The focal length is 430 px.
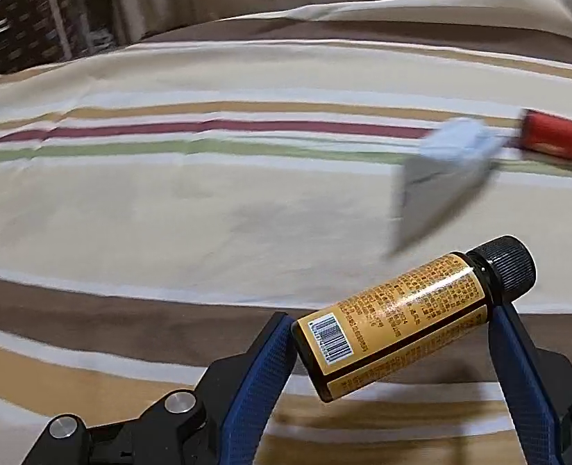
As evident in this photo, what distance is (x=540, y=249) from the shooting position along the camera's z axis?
0.170 m

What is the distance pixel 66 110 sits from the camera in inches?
11.25

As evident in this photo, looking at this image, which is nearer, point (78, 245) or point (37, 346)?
point (37, 346)

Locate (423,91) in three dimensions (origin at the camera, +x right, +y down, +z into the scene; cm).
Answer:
(8.8, -9.3, 25.9)

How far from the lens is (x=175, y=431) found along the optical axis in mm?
72

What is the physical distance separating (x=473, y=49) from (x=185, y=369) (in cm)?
30.7

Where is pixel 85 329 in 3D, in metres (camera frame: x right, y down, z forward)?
(-0.089, 0.041, 0.167)

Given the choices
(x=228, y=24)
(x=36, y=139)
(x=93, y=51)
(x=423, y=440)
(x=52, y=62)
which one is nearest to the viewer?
(x=423, y=440)

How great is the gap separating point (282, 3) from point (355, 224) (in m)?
0.787

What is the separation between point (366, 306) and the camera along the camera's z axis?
104mm

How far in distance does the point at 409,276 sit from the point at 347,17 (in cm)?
29.3

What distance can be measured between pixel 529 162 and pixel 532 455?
0.186m

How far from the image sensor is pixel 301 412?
139 millimetres

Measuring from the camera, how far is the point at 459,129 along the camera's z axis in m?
0.196

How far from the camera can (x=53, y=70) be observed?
1.050 ft

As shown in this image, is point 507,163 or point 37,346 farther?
point 507,163

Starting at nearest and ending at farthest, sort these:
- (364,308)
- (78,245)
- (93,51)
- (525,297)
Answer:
(364,308) < (525,297) < (78,245) < (93,51)

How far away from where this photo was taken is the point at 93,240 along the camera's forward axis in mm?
200

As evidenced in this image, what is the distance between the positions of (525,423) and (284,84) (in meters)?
0.251

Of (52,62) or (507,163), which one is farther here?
(52,62)

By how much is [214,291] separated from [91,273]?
0.064 meters

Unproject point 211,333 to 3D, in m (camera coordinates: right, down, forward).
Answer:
(-0.030, 0.039, 0.163)

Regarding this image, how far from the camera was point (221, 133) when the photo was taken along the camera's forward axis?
245 millimetres
